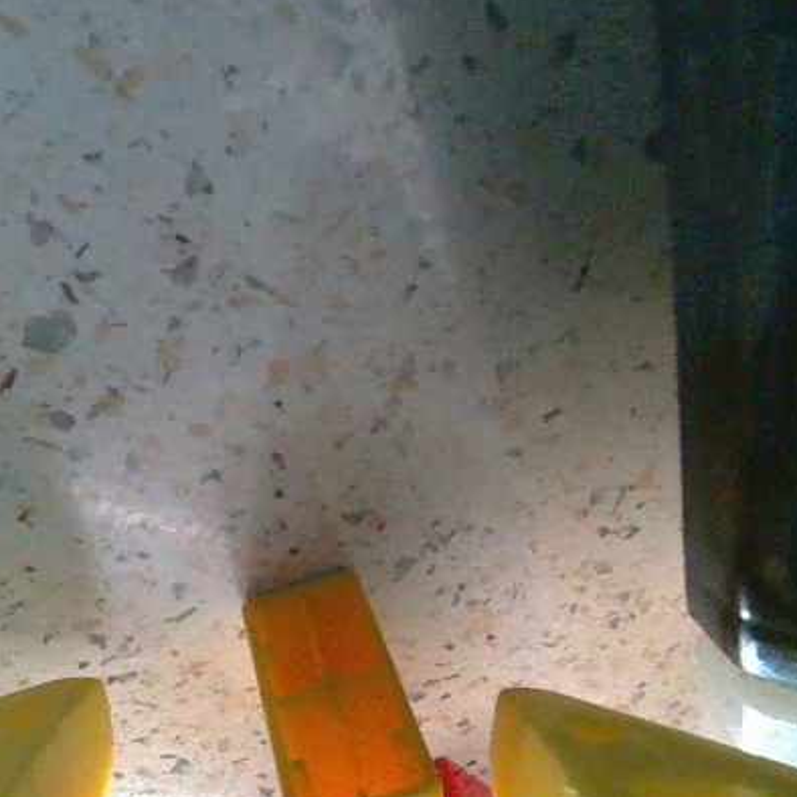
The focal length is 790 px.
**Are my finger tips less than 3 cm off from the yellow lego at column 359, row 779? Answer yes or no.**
Yes.

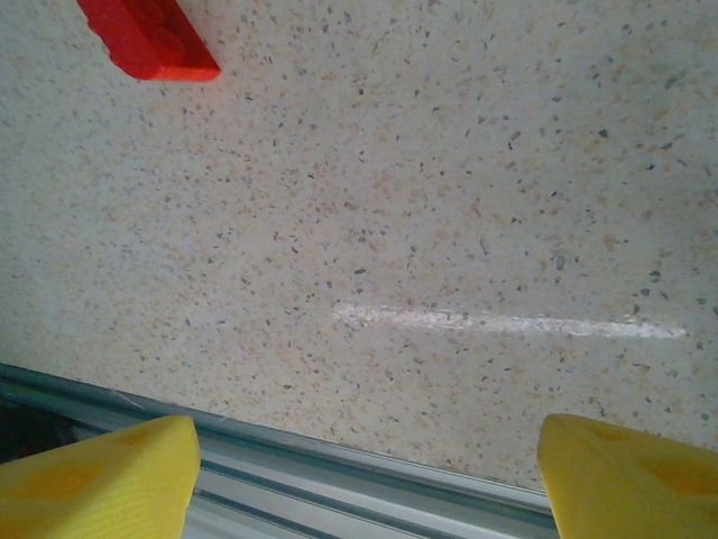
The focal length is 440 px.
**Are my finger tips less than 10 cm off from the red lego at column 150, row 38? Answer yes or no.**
No.

